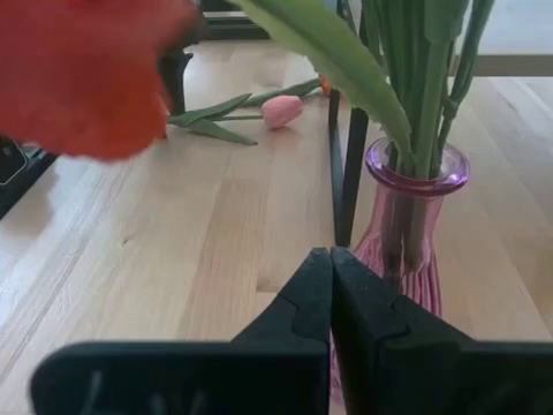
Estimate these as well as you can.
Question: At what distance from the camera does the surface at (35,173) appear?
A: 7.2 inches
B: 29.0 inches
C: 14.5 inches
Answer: C

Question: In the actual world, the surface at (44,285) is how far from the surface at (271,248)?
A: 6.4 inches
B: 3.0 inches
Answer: A

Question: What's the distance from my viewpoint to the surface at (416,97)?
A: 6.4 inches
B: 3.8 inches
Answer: B

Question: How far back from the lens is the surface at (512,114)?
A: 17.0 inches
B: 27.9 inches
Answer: A

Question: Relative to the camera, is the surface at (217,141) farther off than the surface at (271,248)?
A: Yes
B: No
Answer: A

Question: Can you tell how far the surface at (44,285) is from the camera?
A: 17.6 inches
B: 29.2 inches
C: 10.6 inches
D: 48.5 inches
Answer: C

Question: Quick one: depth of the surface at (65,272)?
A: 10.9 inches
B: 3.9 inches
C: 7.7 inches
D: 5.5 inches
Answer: A

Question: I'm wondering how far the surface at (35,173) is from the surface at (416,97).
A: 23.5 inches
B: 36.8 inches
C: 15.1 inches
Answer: C

